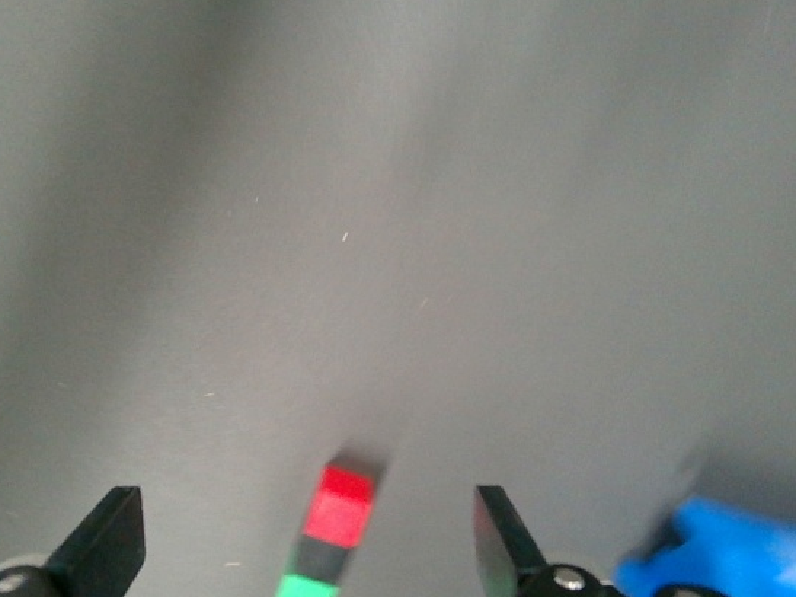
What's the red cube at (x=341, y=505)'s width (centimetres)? roughly 3.9 cm
